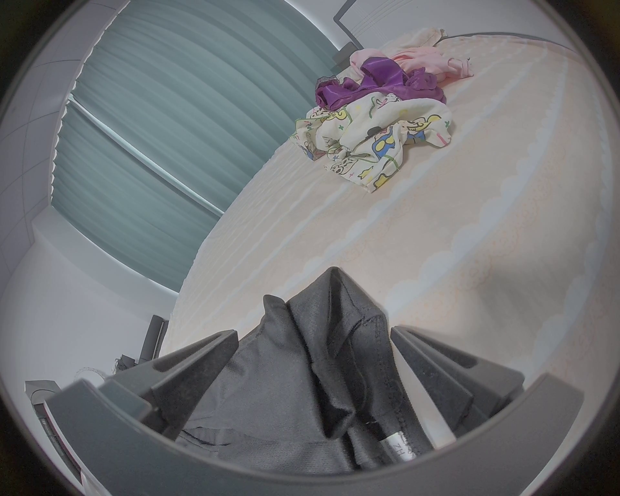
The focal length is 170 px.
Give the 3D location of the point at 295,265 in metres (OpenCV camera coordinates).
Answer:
(-0.016, 0.020, 0.197)

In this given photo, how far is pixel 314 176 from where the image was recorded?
0.300 meters

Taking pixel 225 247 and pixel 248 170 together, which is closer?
pixel 225 247

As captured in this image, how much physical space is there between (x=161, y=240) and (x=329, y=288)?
2.212m

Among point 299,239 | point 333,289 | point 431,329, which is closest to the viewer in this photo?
point 431,329

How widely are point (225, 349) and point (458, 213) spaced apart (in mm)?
171

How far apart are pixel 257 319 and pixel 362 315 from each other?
142 mm

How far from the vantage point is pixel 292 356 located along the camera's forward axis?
0.107 meters

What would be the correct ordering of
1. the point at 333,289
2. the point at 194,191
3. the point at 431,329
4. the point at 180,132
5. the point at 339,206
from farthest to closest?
the point at 194,191
the point at 180,132
the point at 339,206
the point at 333,289
the point at 431,329

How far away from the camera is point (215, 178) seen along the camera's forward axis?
4.372ft

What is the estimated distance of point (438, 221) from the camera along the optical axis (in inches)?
4.08

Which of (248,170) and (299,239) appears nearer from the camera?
(299,239)

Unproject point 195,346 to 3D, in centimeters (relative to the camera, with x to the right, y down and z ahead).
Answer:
(-5.3, 4.5, 6.1)

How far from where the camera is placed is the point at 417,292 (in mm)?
94

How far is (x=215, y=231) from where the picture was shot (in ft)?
3.292

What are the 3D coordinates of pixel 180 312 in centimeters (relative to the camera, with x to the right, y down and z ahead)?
(-63.7, 31.3, 66.4)

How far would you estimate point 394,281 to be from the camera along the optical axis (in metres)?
0.108

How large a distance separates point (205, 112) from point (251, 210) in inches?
49.07

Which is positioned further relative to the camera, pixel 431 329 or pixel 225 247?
pixel 225 247

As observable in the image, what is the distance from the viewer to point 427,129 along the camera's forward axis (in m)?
0.121

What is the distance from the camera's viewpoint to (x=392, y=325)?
9.4 centimetres

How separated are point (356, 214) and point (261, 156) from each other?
145.5cm

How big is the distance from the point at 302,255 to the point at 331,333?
10.8cm
